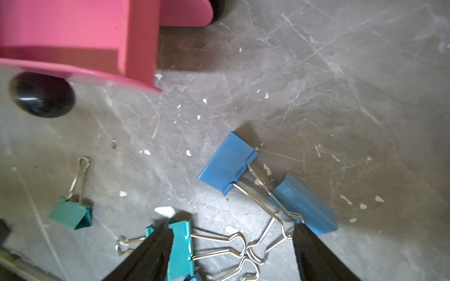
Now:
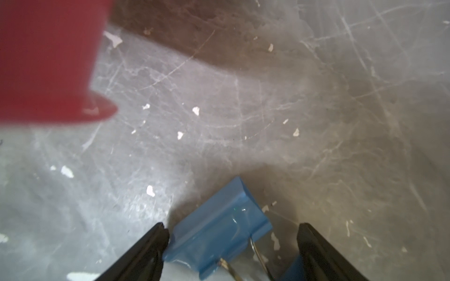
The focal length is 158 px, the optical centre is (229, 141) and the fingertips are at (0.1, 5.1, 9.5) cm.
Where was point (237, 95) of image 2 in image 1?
[225, 84]
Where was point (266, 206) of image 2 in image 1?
[257, 148]
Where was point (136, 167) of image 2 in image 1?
[179, 141]
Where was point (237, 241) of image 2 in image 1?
[238, 166]
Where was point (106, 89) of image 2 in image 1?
[158, 103]
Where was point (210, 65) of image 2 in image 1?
[208, 72]
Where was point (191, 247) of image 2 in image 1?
[210, 174]
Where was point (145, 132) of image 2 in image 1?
[180, 120]
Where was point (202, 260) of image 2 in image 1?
[221, 183]
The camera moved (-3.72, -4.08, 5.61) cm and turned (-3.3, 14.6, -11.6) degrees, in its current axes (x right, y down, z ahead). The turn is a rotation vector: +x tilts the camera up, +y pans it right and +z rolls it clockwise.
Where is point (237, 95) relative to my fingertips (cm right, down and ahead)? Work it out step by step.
Same point in image 1: (225, 84)
Lens distortion: small
With the camera's turn undone = (225, 84) rotated by (3.3, -14.6, 11.6) degrees = (197, 68)
Disparity in x = 197 - 237 = -40 px
Pixels from centre = 197 - 229 = -32 px
Depth = (focal length · move right - pixels from centre · move ahead) / disparity = (158 · (-3.72) - (-32) · 5.61) / (-40) = (-587.76 - (-179.52)) / (-40) = -408.24 / (-40) = 10.2 cm
Right of the camera ≈ 0.5 cm
Down from the camera ≈ -2.8 cm
Offset = (right, down, depth) - fingertips = (0.5, -2.8, 10.2) - (0.1, 5.1, 9.5) = (0.4, -7.9, 0.7) cm
Would closing now pinch that exact spot? no
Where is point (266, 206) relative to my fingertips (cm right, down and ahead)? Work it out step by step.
Same point in image 1: (257, 148)
Lens distortion: small
With the camera's turn undone = (257, 148) rotated by (3.3, -14.6, 11.6) degrees = (216, 140)
Disparity in y = 140 - 206 = -66 px
Pixels from centre = 140 - 141 = -1 px
Depth = (focal length · move down - pixels from centre · move ahead) / disparity = (158 · (-4.08) - (-1) · 5.61) / (-66) = (-644.64 - (-5.61)) / (-66) = -639.03 / (-66) = 9.7 cm
Right of the camera ≈ 2.3 cm
Down from the camera ≈ 3.8 cm
Offset = (right, down, depth) - fingertips = (2.3, 3.8, 9.7) - (0.1, 5.1, 9.5) = (2.2, -1.3, 0.2) cm
Would closing now pinch that exact spot? maybe
